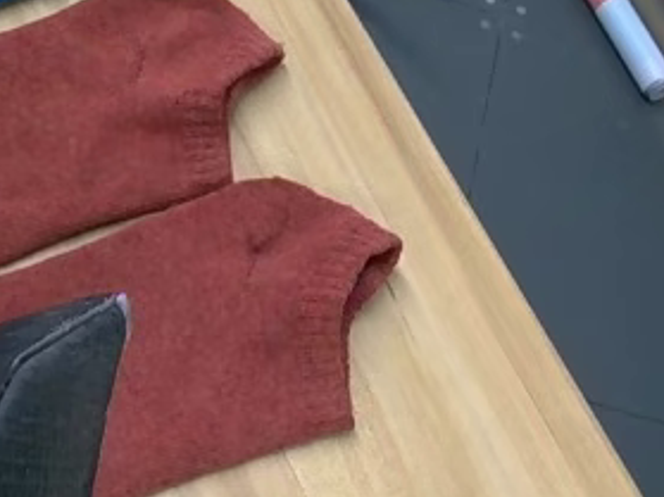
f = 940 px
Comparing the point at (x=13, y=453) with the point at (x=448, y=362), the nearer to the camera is the point at (x=13, y=453).
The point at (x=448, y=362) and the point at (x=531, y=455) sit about 42 millimetres from each other.
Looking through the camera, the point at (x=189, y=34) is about 352 millimetres away.
